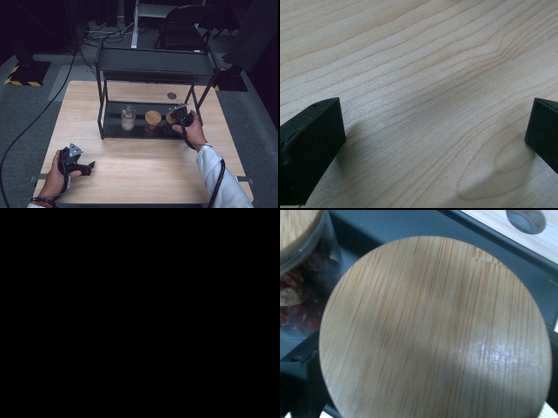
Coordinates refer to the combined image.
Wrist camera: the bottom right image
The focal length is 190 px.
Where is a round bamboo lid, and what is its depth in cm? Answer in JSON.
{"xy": [436, 327], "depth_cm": 5.4}
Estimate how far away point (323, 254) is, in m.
0.08
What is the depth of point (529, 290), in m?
0.17
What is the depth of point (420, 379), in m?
0.05
